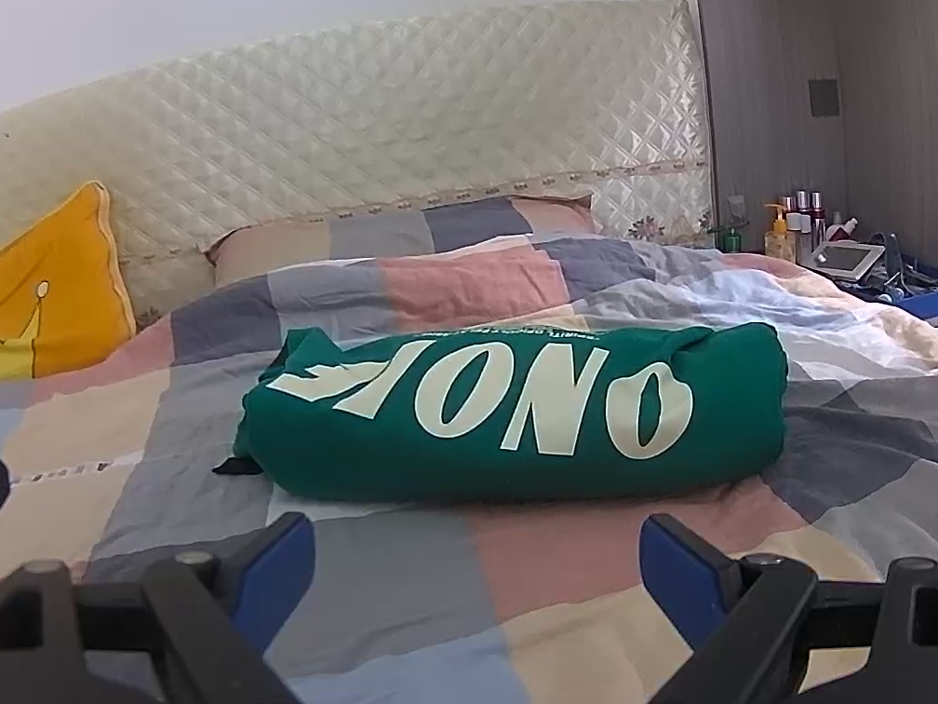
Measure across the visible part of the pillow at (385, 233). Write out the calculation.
Physical size ≈ 73.4 cm
Edges: (208, 259), (589, 205)
Apparent size = √((589 - 208)² + (259 - 205)²) = 385 px
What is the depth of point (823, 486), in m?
0.509
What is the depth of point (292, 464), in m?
0.623
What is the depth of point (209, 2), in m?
1.164
